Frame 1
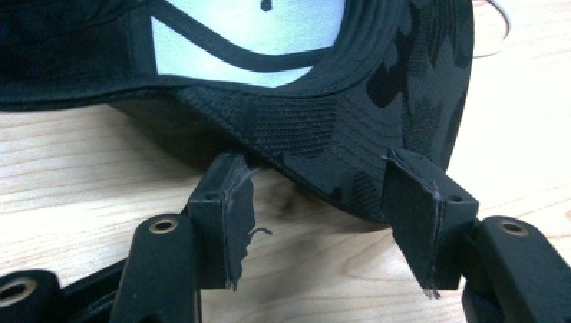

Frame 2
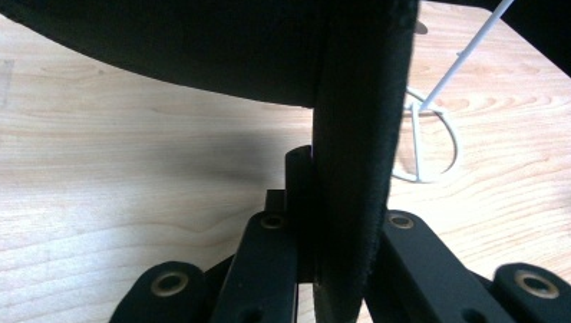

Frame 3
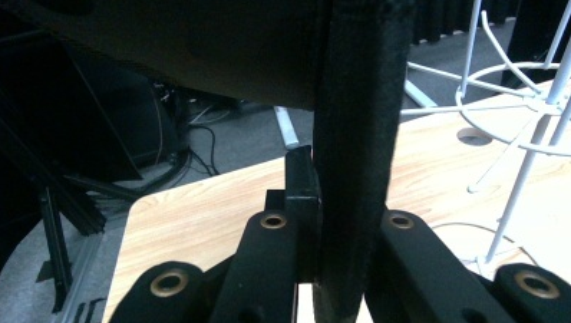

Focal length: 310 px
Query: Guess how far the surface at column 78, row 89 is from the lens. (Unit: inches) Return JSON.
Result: {"result_in": 42.4}
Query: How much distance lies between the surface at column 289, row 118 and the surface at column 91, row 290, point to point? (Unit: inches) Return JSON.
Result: {"result_in": 45.4}
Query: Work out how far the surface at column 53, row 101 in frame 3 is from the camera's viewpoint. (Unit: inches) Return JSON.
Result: {"result_in": 42.7}
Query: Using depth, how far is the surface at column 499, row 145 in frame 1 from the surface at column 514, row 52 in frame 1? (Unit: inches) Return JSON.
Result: {"result_in": 4.0}
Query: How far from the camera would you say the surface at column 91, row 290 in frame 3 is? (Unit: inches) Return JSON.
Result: {"result_in": 42.2}
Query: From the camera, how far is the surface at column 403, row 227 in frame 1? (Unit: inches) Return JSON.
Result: {"result_in": 3.6}
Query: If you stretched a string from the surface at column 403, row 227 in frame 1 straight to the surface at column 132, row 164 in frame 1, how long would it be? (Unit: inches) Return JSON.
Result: {"result_in": 5.2}
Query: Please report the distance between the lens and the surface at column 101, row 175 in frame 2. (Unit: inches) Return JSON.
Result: {"result_in": 7.9}
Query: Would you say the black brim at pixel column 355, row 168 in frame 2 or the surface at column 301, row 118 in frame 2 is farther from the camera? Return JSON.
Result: {"result": "surface at column 301, row 118 in frame 2"}
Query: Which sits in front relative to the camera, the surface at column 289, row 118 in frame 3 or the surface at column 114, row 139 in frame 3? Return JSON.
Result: {"result": "surface at column 114, row 139 in frame 3"}
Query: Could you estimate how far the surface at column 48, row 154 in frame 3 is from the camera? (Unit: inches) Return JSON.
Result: {"result_in": 44.1}
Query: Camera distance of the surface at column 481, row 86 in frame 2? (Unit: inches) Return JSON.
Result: {"result_in": 15.6}
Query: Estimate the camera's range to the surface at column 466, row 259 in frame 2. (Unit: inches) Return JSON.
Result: {"result_in": 9.1}
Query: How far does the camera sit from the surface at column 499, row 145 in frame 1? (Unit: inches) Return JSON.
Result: {"result_in": 7.0}
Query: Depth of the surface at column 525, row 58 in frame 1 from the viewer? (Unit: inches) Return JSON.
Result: {"result_in": 9.0}
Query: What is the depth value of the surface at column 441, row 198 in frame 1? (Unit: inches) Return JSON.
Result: {"result_in": 2.9}
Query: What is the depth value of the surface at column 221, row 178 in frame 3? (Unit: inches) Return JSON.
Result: {"result_in": 20.0}
